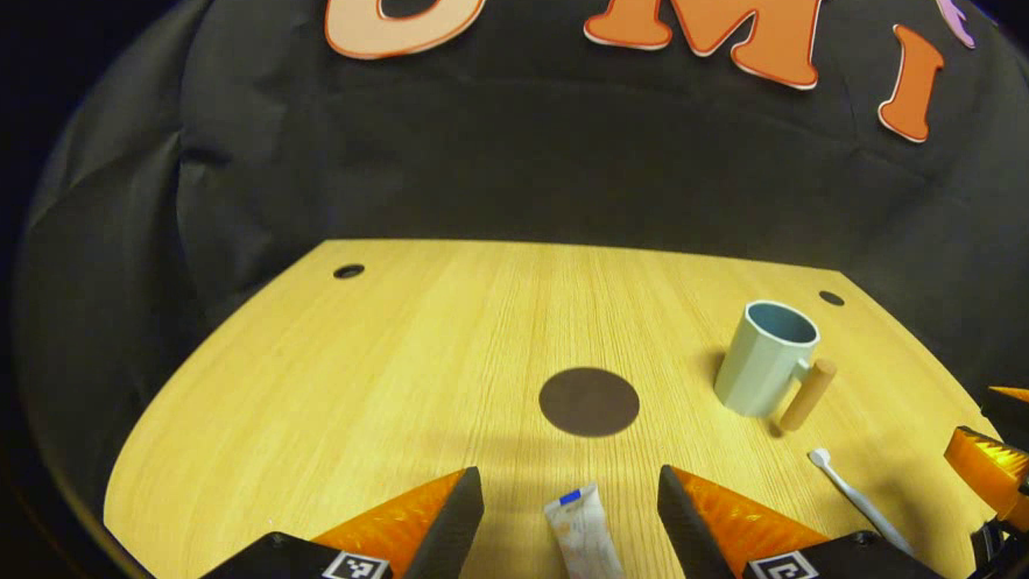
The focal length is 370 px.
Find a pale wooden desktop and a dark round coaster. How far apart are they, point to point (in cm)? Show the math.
Pale wooden desktop: at (383, 354), depth ≈ 35.4 cm
Dark round coaster: at (589, 401), depth ≈ 32.1 cm
Offset in the image plane ≈ 21.5 cm
Depth offset = 35.4 - 32.1 = 3.3 cm
Distance = √(offset in the image plane² + depth offset²) = √(21.5² + 3.3²) = 21.8 cm
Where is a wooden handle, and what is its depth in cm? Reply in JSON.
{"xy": [807, 396], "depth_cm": 24.5}
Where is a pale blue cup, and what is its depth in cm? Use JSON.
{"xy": [763, 357], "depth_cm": 27.2}
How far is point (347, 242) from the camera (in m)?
0.60
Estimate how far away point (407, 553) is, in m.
0.07
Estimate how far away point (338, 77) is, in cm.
38.3
